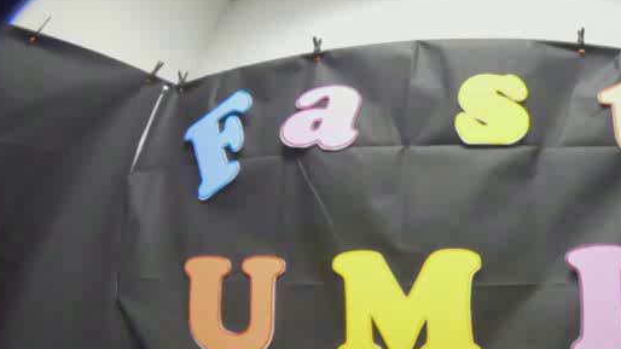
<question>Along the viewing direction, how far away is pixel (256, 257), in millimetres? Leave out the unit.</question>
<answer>997</answer>
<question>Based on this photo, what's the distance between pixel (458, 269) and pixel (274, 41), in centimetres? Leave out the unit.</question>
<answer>116.1</answer>
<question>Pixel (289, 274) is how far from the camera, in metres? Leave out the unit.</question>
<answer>0.943</answer>
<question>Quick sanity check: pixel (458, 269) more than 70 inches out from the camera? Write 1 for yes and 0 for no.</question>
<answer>0</answer>
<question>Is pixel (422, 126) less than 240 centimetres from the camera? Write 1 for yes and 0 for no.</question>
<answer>1</answer>
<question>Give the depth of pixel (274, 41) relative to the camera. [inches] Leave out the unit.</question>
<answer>55.8</answer>
